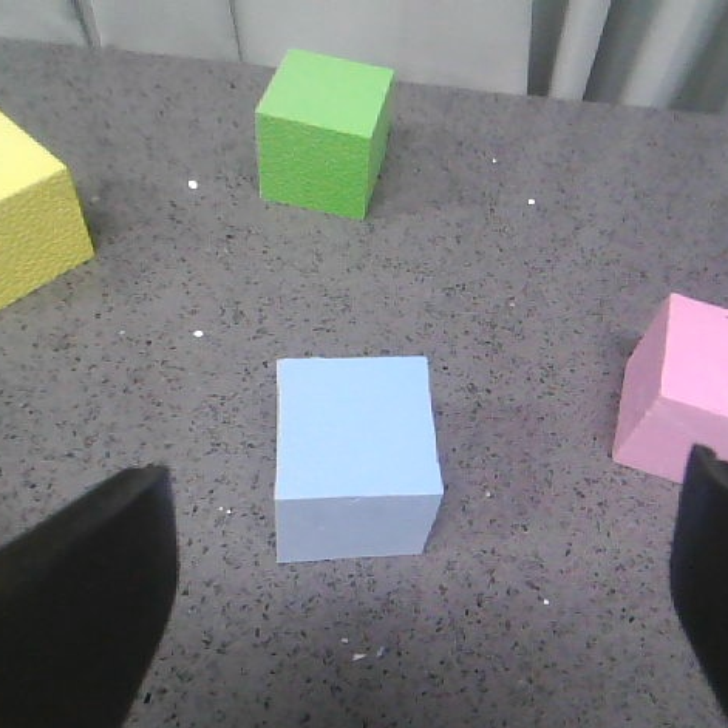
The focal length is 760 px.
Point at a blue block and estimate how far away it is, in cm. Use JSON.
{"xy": [359, 490], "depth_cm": 26.6}
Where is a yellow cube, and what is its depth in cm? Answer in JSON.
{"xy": [6, 220], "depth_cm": 33.5}
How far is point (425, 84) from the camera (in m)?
0.518
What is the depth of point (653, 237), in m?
0.453
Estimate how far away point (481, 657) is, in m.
0.297
